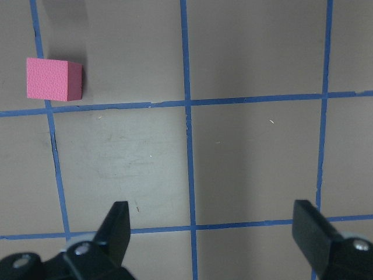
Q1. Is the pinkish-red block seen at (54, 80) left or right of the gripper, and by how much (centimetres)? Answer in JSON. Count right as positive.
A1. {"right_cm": -21.9}

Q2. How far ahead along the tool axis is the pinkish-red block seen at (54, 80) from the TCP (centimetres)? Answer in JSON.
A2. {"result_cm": 25.7}

